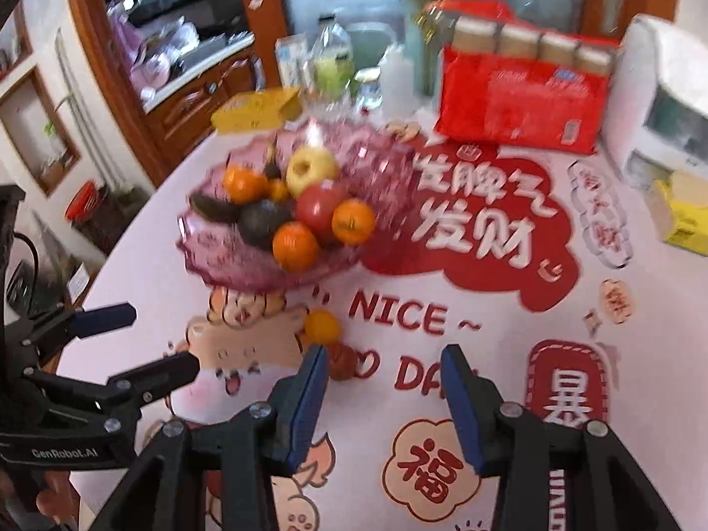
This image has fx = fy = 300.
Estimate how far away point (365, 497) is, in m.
0.196
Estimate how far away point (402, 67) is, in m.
0.424
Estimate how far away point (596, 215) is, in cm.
34.4
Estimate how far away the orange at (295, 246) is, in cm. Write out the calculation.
Actual size ~ 4.3 cm
Edges: (277, 261), (312, 233)
Apparent size = sqrt((312 - 277)**2 + (261 - 233)**2) = 45 px
Distance from the camera = focal length * actual size / apparent size = 300 * 4.3 / 45 = 28.7 cm
